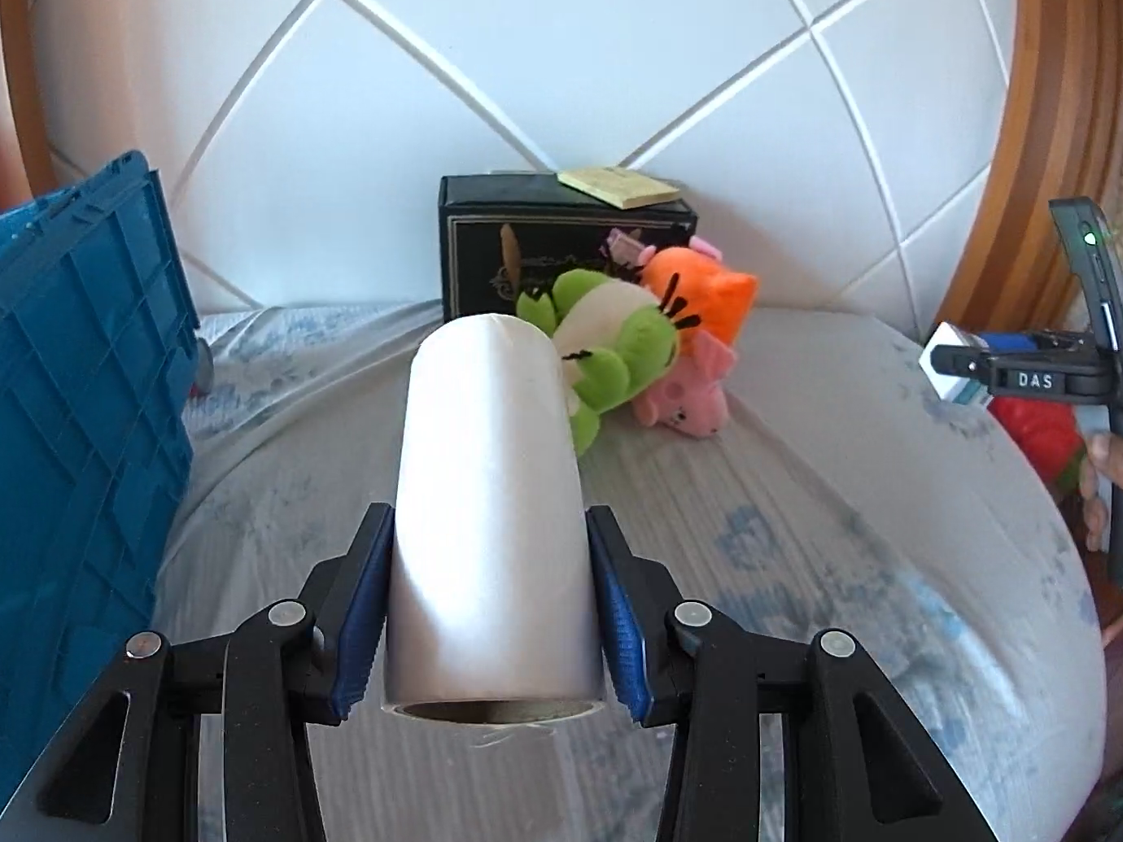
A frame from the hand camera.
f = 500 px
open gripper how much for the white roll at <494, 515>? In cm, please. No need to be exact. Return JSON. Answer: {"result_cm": 4}
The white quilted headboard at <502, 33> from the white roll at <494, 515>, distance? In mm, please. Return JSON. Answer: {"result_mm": 568}
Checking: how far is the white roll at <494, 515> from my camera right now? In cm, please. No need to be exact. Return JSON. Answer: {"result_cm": 10}
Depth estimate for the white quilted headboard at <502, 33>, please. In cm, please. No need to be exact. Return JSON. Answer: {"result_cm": 47}
